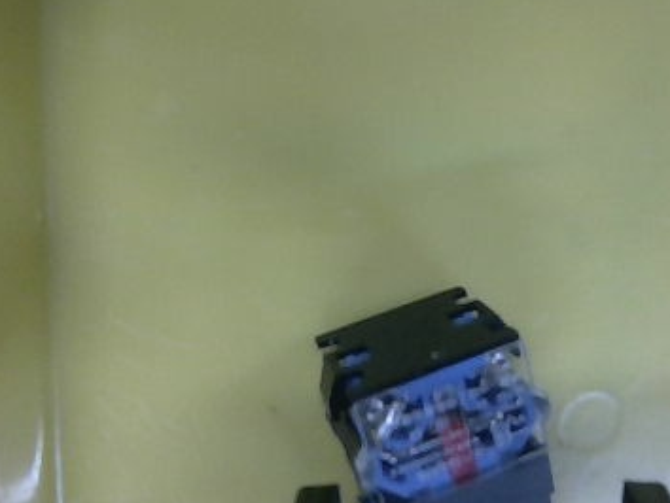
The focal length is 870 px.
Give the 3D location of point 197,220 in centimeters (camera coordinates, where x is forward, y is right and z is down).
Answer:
(16.7, -2.6, -0.6)

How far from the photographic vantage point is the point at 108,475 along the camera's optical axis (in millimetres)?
179

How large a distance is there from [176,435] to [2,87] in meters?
0.08

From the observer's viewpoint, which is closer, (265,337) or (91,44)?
(91,44)

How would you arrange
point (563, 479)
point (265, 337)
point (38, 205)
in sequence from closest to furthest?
point (38, 205) → point (265, 337) → point (563, 479)

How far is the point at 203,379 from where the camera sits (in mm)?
177

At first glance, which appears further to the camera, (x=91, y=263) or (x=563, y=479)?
(x=563, y=479)

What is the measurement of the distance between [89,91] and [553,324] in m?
0.10

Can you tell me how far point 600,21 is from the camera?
16.9cm

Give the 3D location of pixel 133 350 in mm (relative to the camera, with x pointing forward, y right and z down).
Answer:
(173, -38, 19)

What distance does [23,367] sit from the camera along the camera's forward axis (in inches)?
6.20

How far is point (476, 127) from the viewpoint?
17.1 centimetres

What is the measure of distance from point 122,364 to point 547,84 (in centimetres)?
9.9

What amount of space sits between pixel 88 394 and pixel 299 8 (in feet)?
0.27

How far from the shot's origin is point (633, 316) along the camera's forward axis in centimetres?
19.0

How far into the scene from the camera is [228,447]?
0.18 meters

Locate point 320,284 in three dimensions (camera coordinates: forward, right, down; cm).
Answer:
(17.5, -0.3, 0.7)

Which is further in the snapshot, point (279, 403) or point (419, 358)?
point (279, 403)

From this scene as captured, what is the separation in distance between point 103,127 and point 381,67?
0.05 meters

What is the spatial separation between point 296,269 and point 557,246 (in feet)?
0.18

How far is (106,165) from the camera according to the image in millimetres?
162

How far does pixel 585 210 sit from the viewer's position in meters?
0.18

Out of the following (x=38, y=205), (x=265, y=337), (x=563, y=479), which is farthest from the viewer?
(x=563, y=479)
